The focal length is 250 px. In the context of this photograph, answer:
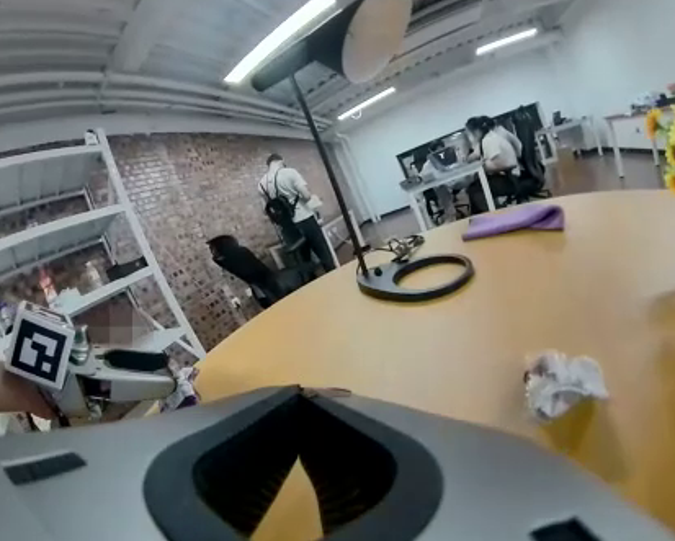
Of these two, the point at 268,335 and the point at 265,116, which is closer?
the point at 268,335

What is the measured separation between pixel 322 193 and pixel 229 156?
224.9 cm

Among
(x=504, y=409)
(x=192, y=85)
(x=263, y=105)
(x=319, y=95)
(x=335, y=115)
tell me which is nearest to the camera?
(x=504, y=409)

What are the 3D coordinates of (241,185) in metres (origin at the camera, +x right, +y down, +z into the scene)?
(-1.205, -1.093, 2.888)

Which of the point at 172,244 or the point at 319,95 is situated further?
the point at 319,95

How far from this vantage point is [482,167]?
208.1cm

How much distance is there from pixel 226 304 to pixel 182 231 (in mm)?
850

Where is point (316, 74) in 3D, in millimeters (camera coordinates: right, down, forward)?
(-239, -3112, 3312)

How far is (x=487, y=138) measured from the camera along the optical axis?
6.469 feet

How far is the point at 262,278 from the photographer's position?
1862 mm

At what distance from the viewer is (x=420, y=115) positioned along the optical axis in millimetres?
4790

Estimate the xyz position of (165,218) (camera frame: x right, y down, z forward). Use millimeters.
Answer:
(-1567, -490, 1918)

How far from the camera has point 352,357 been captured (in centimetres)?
30.9

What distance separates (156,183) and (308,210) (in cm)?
150.4

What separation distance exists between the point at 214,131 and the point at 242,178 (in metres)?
0.71

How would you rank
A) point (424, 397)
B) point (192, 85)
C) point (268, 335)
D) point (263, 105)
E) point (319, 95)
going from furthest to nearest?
point (319, 95), point (263, 105), point (192, 85), point (268, 335), point (424, 397)

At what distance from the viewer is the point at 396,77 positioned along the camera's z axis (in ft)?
13.94

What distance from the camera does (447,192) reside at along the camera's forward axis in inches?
124.57

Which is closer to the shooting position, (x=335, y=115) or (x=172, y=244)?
(x=172, y=244)

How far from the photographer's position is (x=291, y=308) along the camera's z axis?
55.9 cm

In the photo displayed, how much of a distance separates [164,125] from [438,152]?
10.418 feet

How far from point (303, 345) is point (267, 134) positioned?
160.25 inches

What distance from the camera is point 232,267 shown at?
1795 millimetres
